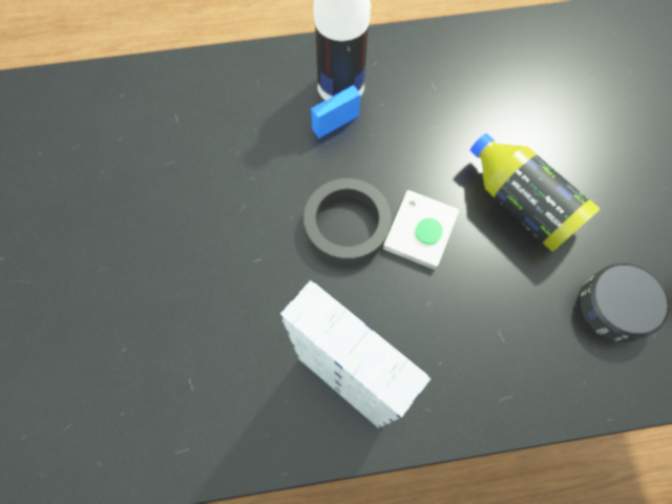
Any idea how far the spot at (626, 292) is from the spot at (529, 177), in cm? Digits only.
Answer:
16.4
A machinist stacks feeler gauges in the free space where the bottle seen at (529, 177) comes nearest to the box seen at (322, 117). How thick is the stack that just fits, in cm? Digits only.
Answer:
15.2
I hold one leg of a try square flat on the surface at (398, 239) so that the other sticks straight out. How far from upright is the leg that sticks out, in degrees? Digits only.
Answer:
0
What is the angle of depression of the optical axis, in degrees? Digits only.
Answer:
69
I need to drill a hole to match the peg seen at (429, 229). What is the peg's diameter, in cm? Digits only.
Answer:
3.3
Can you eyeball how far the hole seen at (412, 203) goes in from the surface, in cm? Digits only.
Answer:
0.6
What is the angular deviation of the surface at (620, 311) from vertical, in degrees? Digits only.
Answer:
90
